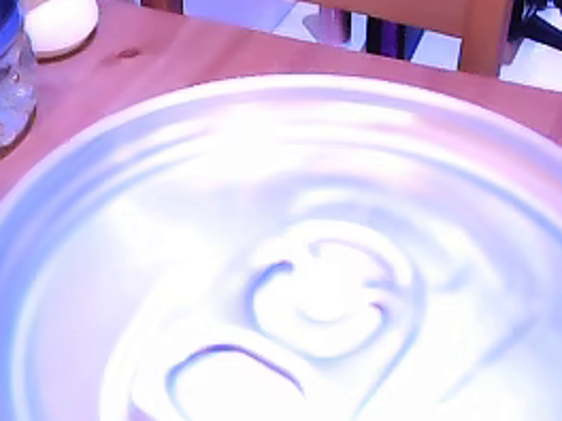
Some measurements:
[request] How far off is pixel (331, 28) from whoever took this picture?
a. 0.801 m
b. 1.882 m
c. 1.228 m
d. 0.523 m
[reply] c
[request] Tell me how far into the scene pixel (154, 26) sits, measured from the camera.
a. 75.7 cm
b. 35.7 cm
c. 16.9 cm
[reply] a
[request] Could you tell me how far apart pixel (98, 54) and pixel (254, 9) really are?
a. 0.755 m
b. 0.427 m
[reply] b
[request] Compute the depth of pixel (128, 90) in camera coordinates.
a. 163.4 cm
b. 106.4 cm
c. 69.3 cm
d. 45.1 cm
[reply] c
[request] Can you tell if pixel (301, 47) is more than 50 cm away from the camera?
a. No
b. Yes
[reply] b
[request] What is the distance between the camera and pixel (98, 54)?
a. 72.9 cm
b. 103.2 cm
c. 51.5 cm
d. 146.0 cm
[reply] a
